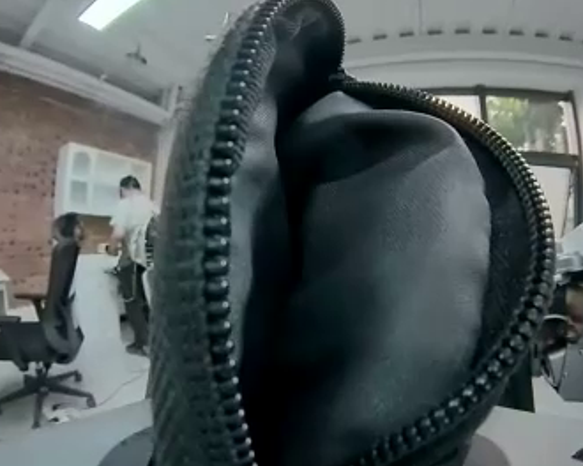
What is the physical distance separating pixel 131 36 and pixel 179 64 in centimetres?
59.1

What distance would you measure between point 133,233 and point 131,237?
3.6 centimetres

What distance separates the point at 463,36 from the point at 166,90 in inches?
123.96

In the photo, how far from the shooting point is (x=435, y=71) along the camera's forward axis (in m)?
1.934

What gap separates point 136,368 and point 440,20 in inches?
143.16

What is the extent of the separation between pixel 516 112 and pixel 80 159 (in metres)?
4.003

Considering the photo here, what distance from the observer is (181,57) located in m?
2.319

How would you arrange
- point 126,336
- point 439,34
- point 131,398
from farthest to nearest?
1. point 126,336
2. point 439,34
3. point 131,398

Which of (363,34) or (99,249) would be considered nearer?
(363,34)

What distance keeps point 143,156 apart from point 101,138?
58.7 centimetres

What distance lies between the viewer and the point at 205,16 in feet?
5.885

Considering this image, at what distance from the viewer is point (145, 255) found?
1.948 m

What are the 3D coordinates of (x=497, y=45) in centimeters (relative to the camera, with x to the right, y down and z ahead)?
(164.7, -155.4, 159.4)

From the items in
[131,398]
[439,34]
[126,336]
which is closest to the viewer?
[131,398]

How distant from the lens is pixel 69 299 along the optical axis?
121.7cm

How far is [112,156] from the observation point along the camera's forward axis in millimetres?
2401

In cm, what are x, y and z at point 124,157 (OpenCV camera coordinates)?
(-176.6, -81.5, 254.1)

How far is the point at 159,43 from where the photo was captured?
206.4 cm

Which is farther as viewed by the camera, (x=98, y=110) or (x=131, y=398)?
(x=98, y=110)

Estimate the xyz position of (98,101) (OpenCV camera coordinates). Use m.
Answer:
(-2.082, -1.450, 2.388)

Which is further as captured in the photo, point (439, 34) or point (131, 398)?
point (439, 34)

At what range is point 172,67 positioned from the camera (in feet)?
8.172

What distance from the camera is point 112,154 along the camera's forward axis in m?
2.400
